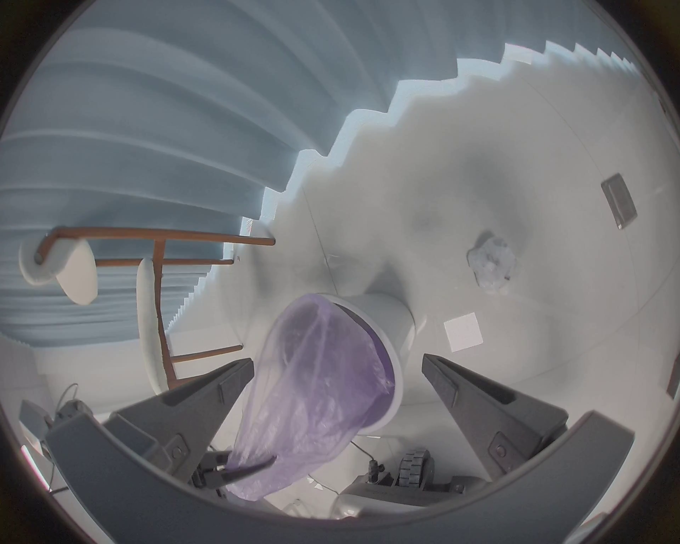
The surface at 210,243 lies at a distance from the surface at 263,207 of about 322 mm.
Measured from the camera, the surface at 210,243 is 737 mm away.
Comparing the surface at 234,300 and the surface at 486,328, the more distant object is the surface at 234,300.
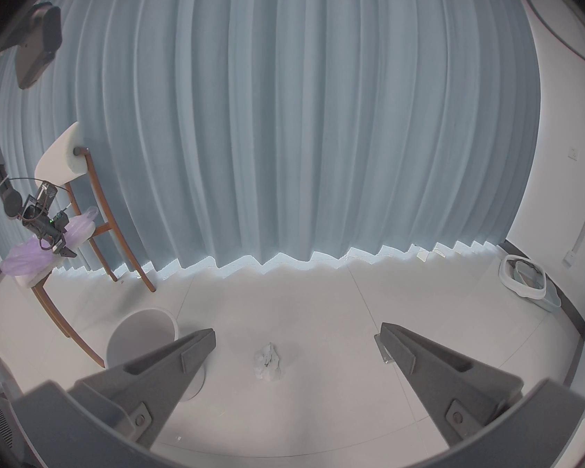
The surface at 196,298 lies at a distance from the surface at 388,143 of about 1014 mm.
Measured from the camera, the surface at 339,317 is 606 mm away.
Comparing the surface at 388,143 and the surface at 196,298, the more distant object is the surface at 196,298.
